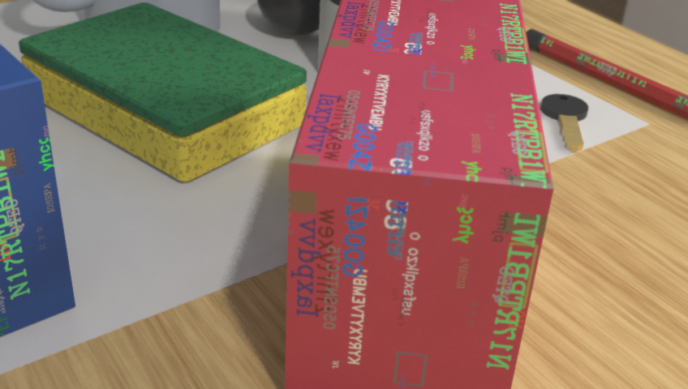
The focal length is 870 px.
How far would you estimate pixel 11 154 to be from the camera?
22.5 cm

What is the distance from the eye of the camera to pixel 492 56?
247mm

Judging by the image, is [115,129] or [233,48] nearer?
[115,129]

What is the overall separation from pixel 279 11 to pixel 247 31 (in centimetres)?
3.1

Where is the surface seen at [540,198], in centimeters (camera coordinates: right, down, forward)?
(4.3, 0.1, 19.2)

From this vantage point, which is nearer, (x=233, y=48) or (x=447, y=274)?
(x=447, y=274)

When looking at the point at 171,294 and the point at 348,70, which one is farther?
the point at 171,294

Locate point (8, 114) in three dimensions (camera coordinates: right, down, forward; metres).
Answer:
(-0.085, -0.020, 0.220)

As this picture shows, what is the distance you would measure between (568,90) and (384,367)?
0.745ft

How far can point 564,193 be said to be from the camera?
332 millimetres

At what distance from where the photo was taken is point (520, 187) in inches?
7.51

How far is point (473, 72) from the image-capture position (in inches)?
9.34

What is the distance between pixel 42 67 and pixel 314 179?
0.675ft

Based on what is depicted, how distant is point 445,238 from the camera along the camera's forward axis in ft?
0.66

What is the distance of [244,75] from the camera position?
1.127 ft

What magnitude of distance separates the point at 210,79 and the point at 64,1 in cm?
11.2

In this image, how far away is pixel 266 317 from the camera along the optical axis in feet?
0.86

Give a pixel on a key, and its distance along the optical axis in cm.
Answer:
[566,117], 37.8 cm
